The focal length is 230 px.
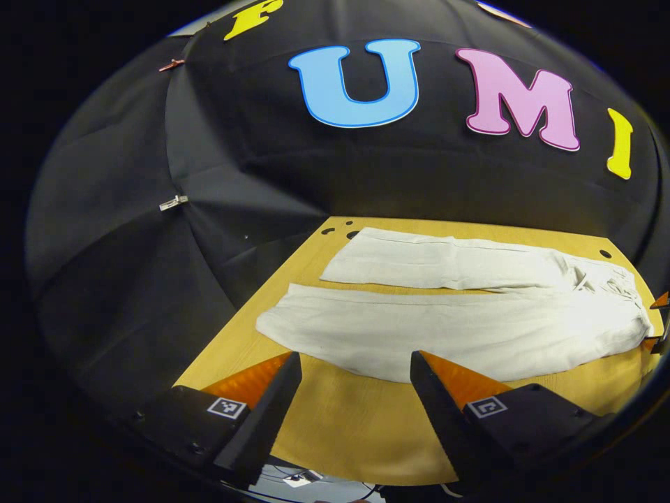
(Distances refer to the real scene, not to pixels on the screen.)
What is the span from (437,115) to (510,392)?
1.938 feet

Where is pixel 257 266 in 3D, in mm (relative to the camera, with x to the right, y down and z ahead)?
(-298, 64, 822)

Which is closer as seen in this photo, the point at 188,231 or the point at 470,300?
the point at 470,300

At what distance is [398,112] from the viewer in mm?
428

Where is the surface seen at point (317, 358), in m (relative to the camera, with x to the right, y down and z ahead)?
(-0.030, 0.181, 0.301)

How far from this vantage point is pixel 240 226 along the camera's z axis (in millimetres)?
753

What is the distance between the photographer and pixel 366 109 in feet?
1.462

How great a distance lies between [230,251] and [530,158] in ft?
3.314

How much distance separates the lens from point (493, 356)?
0.231m

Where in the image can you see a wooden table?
[357,433]

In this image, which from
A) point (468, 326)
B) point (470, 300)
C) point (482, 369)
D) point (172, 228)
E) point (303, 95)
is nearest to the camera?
point (482, 369)

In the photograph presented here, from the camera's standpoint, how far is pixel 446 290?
1.294 ft

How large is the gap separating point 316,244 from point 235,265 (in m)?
0.353

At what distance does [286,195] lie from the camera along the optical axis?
0.743 m

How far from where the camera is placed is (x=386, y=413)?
0.666ft

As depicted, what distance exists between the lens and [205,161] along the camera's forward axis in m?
0.614

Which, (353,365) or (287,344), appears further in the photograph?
(287,344)

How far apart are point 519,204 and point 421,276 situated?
1.398ft
